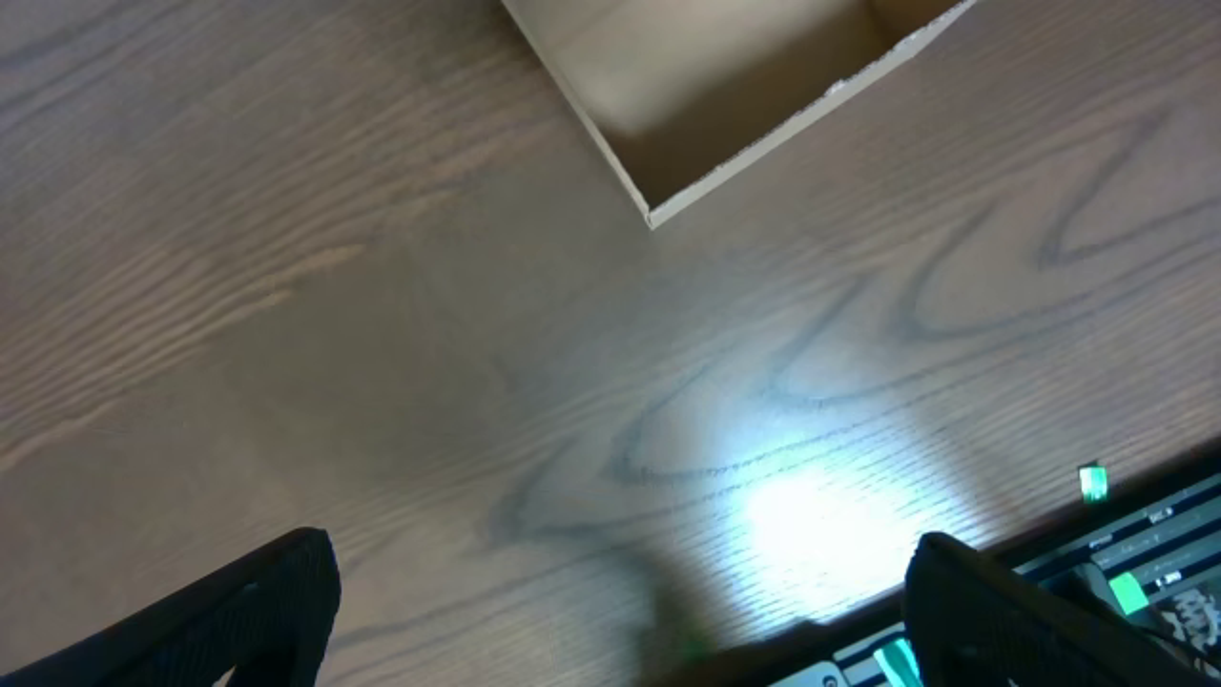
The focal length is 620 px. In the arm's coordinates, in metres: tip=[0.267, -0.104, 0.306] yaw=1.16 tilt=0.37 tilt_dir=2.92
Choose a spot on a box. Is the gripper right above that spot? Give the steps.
Box: pixel (693, 77)
Going straight down, the gripper lands at: (648, 352)
Error right in the image ≈ 0.025 m
Error up in the image ≈ 0.176 m
Image right, in the arm's axes = (cos(yaw), sin(yaw)) = (cos(1.16), sin(1.16)) = (0.399, 0.917)
Image up, in the arm's axes = (-sin(yaw), cos(yaw)) = (-0.917, 0.399)
Move = error right × image right + error up × image up = 0.025 × (0.399, 0.917) + 0.176 × (-0.917, 0.399) = (-0.151, 0.093) m
New position = tip + move = (0.267, -0.104) + (-0.151, 0.093) = (0.116, -0.011) m
Length of the move = √((-0.151)² + 0.093²) = 0.177 m
Lined up (within 0.02 m)? 0.177 ≥ 0.02, so no
